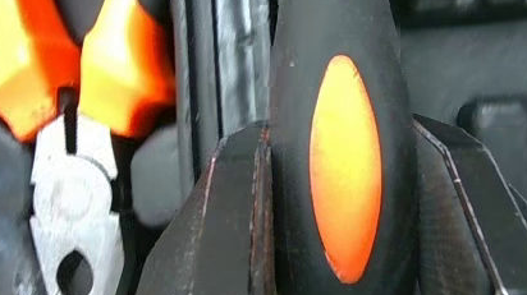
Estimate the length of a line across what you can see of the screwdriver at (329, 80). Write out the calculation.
Actual span: about 2.1 cm
Edge pixels: (272, 83), (403, 78)
Span in the image = sqrt((403 - 272)^2 + (83 - 78)^2) = 131 px
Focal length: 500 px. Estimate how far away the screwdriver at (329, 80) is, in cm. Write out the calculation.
Depth = focal length * actual span / span in the image = 500 * 2.1 / 131 = 8.0 cm
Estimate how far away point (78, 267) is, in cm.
12.0
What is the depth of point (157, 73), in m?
0.12
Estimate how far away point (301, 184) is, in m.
0.07
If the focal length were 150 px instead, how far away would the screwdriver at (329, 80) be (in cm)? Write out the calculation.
Depth = focal length * actual span / span in the image = 150 * 2.1 / 131 = 2.4 cm
